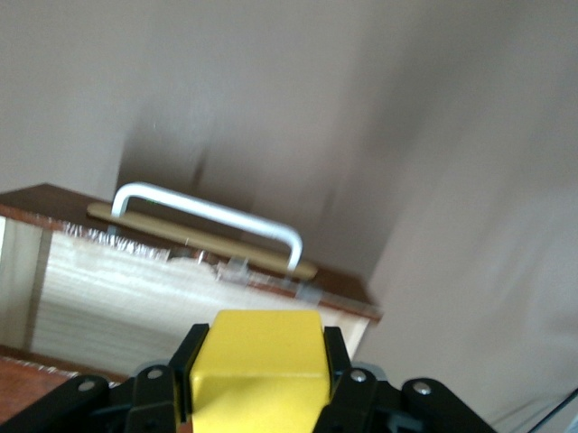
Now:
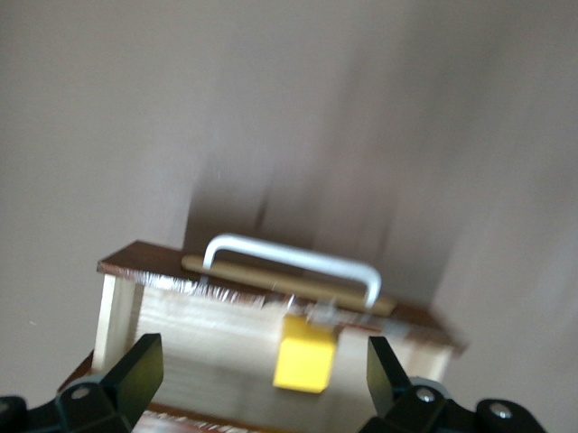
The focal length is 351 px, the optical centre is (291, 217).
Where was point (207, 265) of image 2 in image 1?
[116, 214]
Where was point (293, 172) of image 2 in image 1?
[234, 128]
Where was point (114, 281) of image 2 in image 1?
[4, 223]
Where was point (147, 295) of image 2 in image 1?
[56, 244]
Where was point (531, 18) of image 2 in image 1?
out of view
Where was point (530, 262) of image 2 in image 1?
[471, 242]
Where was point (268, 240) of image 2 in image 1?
[205, 199]
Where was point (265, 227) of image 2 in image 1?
[203, 185]
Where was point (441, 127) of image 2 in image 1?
[392, 93]
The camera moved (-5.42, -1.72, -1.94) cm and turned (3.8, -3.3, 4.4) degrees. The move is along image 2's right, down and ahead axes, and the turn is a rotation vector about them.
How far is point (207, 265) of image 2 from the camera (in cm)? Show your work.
In image 1: (116, 214)
Lens distortion: small
With the camera's turn undone = (116, 214) rotated by (-3.8, 3.3, -4.4) degrees = (141, 249)
Shift in x = 141 - 207 = -66 px
Pixels from centre = 141 - 291 = -150 px
Depth = (focal length * move right - pixels from centre * move ahead) / shift = (351 * (-5.42) - (-150) * (-1.94)) / (-66) = (-1902.42 - 291) / (-66) = -2193.42 / (-66) = 33.2 cm
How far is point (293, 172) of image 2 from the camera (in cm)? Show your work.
In image 1: (234, 128)
Lens distortion: small
With the camera's turn undone = (234, 128) rotated by (-3.8, 3.3, -4.4) degrees = (250, 157)
Shift in x = 250 - 293 = -43 px
Pixels from centre = 250 - 291 = -41 px
Depth = (focal length * move right - pixels from centre * move ahead) / shift = (351 * (-5.42) - (-41) * (-1.94)) / (-43) = (-1902.42 - 79.54) / (-43) = -1981.96 / (-43) = 46.1 cm
